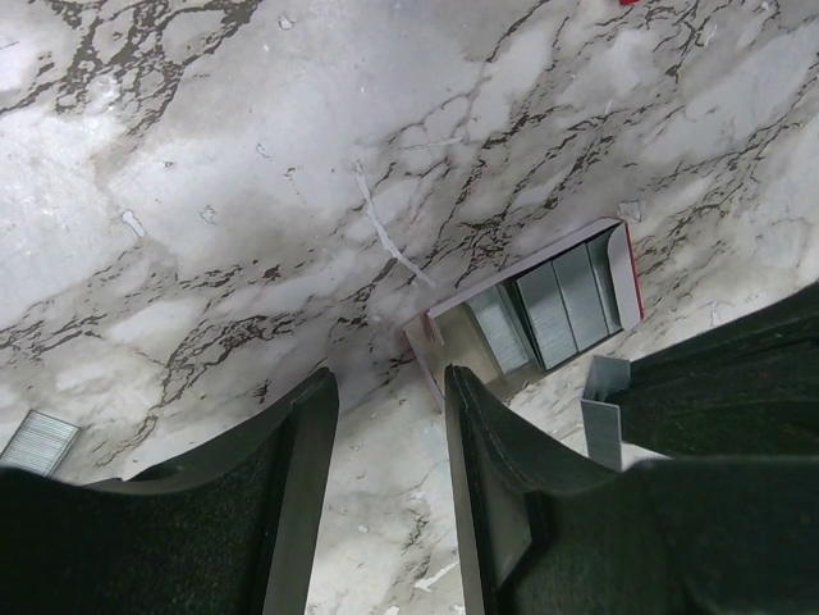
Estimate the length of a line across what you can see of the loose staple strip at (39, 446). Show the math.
True size ≈ 1.3 cm
Endpoints: (15, 431), (60, 460)
Size in the image = sqrt((60 - 15)^2 + (460 - 431)^2) = 54 px
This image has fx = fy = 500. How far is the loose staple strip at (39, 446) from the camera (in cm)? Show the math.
Depth = focal length * true size / size in the image = 500 * 1.3 / 54 = 12.0 cm
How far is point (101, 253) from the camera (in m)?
0.12
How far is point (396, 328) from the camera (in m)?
0.15
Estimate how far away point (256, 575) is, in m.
0.07
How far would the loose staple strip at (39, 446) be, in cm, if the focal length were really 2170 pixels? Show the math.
Depth = focal length * true size / size in the image = 2170 * 1.3 / 54 = 52.2 cm
